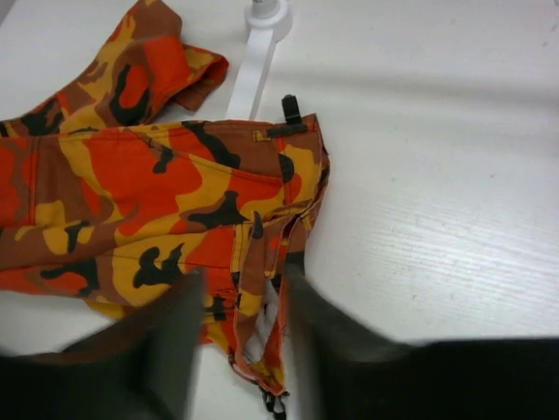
### Give the along-axis distance from the fingertip plane to the black drawstring @ column 273, row 403. Measure in cm. Digits only.
1.0

### Tell me the along-axis distance from the gripper's tips to the cloth @ column 82, row 199. Measure in cm. Digits only.
22.6

### How far should you strafe to line up with the cloth @ column 82, row 199 in cm? Digits only. Use signs: + is left.
19.6

### Side offset from my fingertips to the black drawstring @ column 273, row 403 in cm? Digits only. Count left as positive.
-1.9

